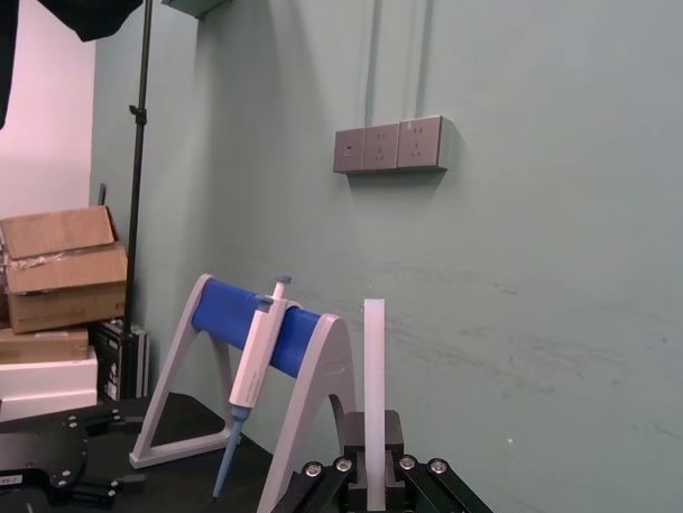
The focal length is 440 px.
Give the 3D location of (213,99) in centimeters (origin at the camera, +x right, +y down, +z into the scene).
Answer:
(-40.0, -49.1, 139.0)

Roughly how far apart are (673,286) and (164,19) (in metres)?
1.836

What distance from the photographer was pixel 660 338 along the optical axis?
1.796ft

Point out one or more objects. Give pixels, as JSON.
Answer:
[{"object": "rod", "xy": [374, 363]}]

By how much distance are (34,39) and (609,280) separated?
268.8 cm

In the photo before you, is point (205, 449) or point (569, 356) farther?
point (205, 449)

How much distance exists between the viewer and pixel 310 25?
106.0 cm

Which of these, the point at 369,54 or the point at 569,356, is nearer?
the point at 569,356

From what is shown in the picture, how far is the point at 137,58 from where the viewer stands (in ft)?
6.318

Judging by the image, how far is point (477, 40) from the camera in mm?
744

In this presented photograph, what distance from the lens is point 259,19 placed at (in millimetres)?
1218

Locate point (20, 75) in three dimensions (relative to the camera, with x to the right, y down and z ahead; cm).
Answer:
(-156.2, -88.0, 216.4)

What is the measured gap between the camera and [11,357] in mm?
1531

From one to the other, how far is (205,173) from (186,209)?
0.538ft

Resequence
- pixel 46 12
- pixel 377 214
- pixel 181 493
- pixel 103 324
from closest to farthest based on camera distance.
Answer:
pixel 181 493
pixel 377 214
pixel 103 324
pixel 46 12

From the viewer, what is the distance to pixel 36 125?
2.224m

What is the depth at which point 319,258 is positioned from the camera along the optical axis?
1.010 meters

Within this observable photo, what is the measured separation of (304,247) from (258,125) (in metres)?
0.392
